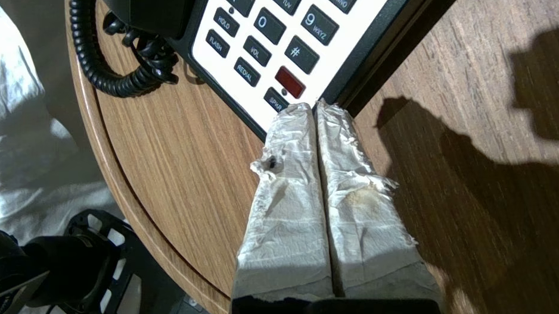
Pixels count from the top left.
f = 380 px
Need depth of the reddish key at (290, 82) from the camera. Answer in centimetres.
16.5

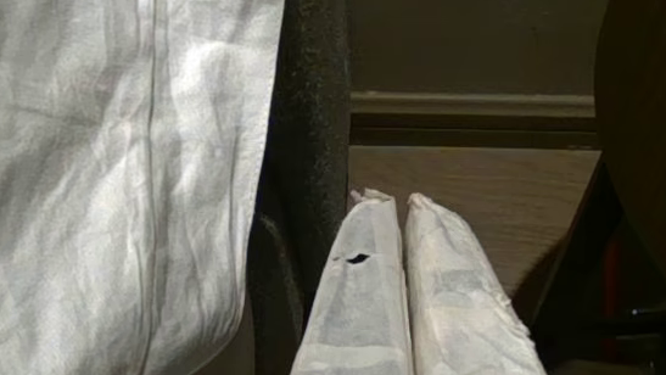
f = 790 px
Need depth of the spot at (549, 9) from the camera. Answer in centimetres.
74.1

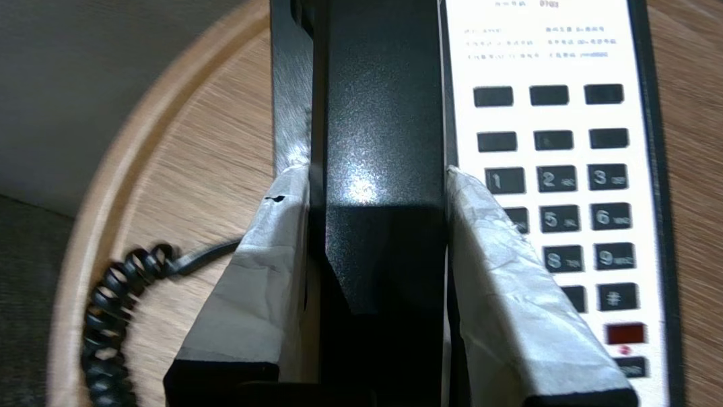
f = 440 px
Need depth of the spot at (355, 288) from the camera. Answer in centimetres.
9.1

